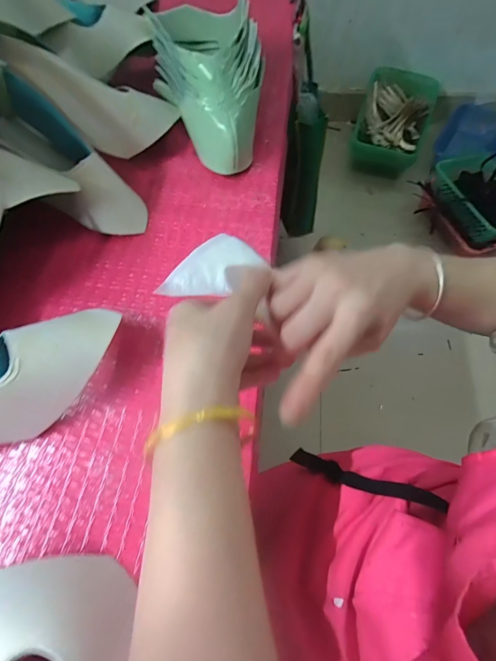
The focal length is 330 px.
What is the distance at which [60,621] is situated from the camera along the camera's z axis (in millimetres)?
219

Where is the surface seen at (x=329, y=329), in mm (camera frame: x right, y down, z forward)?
(47, 0, 192)

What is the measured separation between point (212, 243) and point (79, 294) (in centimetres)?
16.5

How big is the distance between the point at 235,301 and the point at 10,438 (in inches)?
10.59

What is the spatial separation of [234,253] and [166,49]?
29.4 centimetres

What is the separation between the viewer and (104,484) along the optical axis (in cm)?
30.0

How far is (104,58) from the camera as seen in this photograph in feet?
1.69

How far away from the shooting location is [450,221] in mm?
1252

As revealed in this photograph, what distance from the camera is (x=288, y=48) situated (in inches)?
24.42

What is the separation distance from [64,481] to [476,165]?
5.503ft

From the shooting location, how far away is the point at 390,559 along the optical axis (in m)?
0.31

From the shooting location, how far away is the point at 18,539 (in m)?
0.28

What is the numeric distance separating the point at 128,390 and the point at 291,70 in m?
0.63

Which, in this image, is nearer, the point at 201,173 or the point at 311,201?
the point at 201,173

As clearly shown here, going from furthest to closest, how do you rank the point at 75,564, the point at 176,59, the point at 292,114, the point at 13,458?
the point at 292,114 → the point at 176,59 → the point at 13,458 → the point at 75,564

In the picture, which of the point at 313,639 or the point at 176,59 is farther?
the point at 176,59

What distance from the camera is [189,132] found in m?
0.46

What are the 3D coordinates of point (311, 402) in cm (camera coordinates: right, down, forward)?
(3.3, 3.7, 17.0)

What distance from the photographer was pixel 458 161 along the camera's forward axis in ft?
4.33

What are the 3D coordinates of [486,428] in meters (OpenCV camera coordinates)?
(0.232, 0.096, 0.322)

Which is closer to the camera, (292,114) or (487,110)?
(292,114)

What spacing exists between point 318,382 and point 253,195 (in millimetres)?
339

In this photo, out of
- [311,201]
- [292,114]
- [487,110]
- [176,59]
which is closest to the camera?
[176,59]
